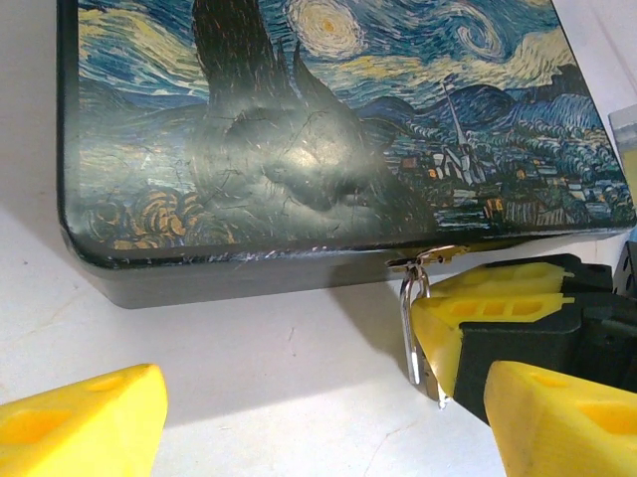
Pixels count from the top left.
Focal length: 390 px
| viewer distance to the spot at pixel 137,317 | 17.2 cm. |
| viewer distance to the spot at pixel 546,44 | 20.4 cm. |
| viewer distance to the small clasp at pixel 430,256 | 14.1 cm. |
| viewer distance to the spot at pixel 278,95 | 12.9 cm. |
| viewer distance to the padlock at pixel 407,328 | 19.5 cm. |
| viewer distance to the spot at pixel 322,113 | 13.3 cm. |
